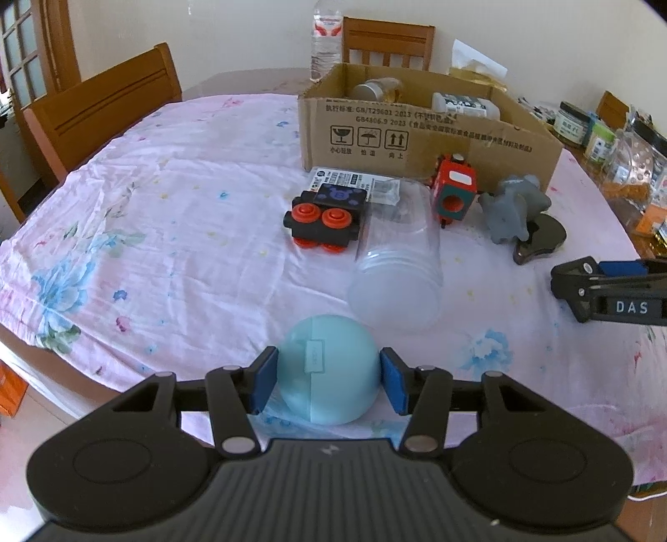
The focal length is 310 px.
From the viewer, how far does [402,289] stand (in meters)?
0.15

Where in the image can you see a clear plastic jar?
(400, 271)

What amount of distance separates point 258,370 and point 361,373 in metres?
0.05

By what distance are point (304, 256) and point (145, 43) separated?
179.3 centimetres

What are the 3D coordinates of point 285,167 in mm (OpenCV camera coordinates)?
(-45, -112, 294)

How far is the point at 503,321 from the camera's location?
0.18 m

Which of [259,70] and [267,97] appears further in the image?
[259,70]

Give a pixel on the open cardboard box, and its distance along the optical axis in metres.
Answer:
(417, 134), 0.238 metres

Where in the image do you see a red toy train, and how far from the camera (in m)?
(452,188), 0.204 m

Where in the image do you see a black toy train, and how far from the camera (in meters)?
[325,219], 0.200 meters

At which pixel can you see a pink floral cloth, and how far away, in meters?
(167,217), 0.245 meters

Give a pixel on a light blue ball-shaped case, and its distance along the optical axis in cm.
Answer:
[329,367], 13.2 cm

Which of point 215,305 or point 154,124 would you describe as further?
point 154,124

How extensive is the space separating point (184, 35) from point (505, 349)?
5.715ft

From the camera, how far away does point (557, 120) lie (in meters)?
0.43

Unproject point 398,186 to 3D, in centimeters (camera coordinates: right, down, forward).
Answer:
(5.9, -8.1, 25.6)

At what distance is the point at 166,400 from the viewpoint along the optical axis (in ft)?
0.25

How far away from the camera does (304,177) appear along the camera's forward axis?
0.28 metres

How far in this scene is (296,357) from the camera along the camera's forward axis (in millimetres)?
137

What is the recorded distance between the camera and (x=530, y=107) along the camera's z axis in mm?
539

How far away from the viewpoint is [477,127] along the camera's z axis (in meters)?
0.22

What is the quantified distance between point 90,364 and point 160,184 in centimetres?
20.3

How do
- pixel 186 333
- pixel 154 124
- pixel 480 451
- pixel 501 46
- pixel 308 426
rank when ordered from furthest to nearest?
pixel 501 46, pixel 154 124, pixel 186 333, pixel 308 426, pixel 480 451
